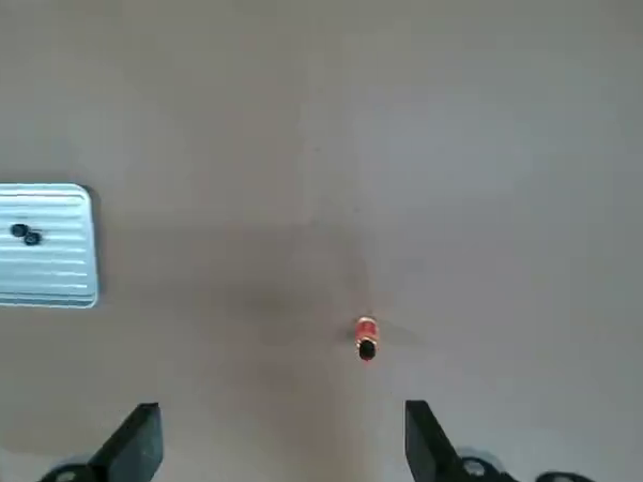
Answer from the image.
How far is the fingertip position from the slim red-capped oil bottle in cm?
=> 43.0
